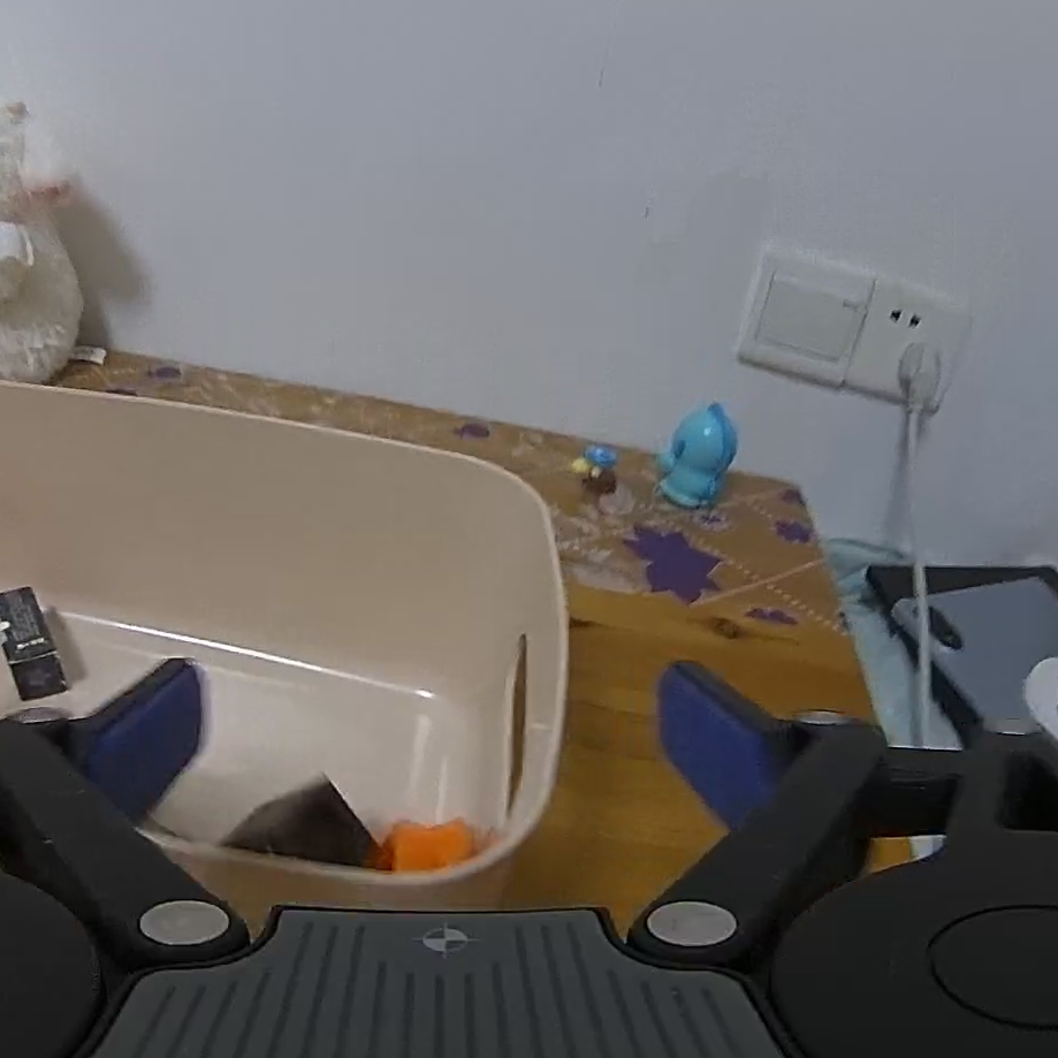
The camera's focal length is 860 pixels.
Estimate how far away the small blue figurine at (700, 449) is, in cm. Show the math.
Actual span ≈ 7.5 cm
Endpoints: (674, 503), (722, 406)
Span in pixels = √((722 - 674)² + (503 - 406)²) = 108 px
Distance from the camera = focal length × actual span / span in pixels = 860 × 7.5 / 108 = 59.7 cm
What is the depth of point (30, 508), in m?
0.371
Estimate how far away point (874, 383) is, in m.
0.593
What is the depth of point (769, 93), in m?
0.520
